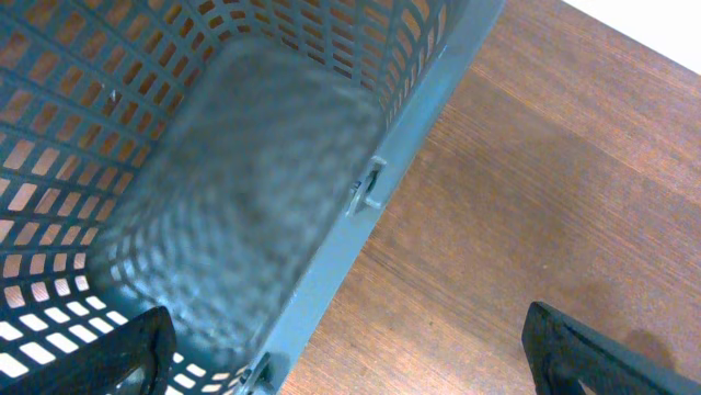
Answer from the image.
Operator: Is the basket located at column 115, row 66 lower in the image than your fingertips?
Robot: No.
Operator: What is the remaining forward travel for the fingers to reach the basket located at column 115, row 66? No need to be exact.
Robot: Approx. 11 in.
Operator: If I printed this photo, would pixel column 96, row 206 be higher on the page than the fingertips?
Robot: Yes.
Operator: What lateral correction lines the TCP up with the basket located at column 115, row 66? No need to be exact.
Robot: Left 9 in.
